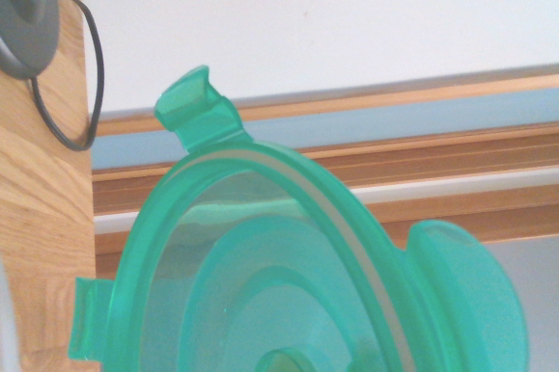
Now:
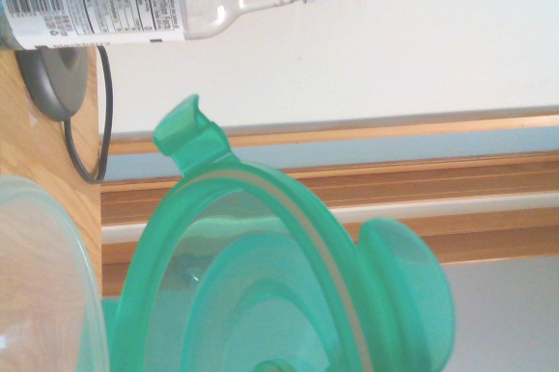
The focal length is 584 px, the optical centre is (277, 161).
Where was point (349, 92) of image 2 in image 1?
[368, 52]
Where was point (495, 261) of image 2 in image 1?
[550, 237]
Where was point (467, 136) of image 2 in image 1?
[513, 103]
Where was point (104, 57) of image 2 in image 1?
[90, 19]
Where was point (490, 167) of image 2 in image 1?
[541, 136]
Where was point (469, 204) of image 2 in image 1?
[520, 178]
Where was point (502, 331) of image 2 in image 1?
out of view
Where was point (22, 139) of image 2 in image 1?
out of view
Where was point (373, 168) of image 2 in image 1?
[412, 142]
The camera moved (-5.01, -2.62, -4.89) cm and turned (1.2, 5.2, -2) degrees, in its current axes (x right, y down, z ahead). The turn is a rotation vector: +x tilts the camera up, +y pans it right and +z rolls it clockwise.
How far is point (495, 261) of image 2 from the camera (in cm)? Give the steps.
Match in image 1: (550, 237)
Lens distortion: small
Corrected for the turn = (550, 237) rotated by (-1.2, -5.2, 2) degrees = (486, 255)
Disparity in x = 486 - 495 = -9 px, too small to triangulate
Depth: about 183.5 cm
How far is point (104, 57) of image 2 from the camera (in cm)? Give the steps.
Match in image 1: (90, 19)
Lens distortion: small
Corrected for the turn = (90, 19) rotated by (-1.2, -5.2, 2) degrees = (36, 20)
Disparity in x = 36 - 104 = -68 px
Pixels from centre = 36 - 277 = -241 px
Depth = (focal length * move right - pixels from centre * move ahead) / disparity = (584 * (-5.01) - (-241) * (-4.89)) / (-68) = (-2925.84 - 1178.49) / (-68) = -4104.33 / (-68) = 60.4 cm
